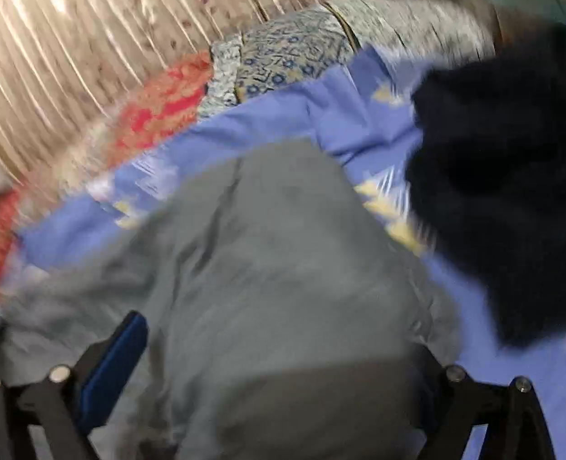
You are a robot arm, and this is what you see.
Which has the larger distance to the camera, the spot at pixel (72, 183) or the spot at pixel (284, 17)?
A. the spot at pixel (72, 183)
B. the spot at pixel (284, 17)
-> A
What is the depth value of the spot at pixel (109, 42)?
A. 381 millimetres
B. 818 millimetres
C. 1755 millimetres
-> B
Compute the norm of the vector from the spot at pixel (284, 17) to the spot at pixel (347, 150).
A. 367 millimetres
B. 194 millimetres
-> A
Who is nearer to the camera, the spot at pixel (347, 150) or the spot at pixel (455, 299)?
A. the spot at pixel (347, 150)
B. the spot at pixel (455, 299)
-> B
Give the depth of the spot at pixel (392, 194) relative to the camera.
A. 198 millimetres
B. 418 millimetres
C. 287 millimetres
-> C
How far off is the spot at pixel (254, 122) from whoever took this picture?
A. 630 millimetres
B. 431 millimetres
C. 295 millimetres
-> B
